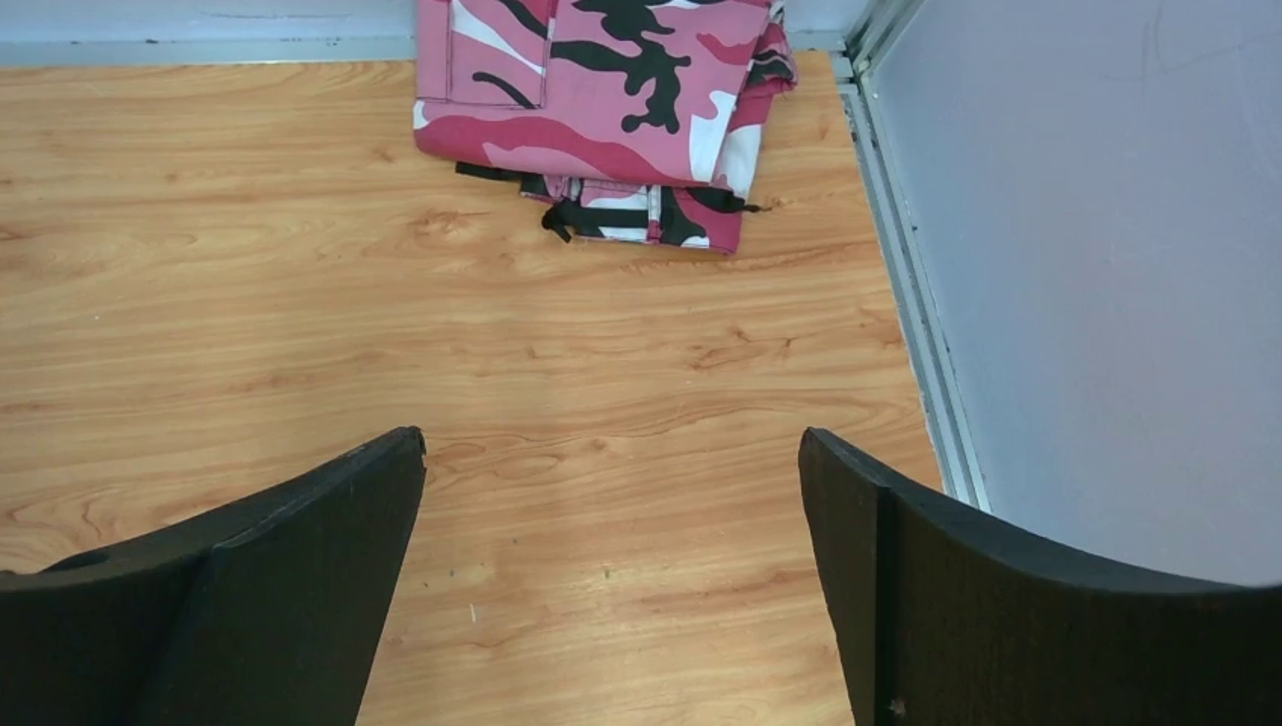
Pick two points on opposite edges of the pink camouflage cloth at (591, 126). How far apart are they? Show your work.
Real size ~ 25.9 cm
Endpoints: (414, 126), (761, 126)
Size in pixels = 761 - 414 = 347 px
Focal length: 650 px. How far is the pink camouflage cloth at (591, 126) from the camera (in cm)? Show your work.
Distance from the camera = focal length * real size / size in pixels = 650 * 25.9 / 347 = 48.5 cm
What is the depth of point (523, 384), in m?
0.469
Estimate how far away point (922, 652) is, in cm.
8.7
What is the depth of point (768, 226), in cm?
53.8
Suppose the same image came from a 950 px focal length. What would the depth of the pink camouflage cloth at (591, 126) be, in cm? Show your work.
Distance from the camera = focal length * real size / size in pixels = 950 * 25.9 / 347 = 70.9 cm
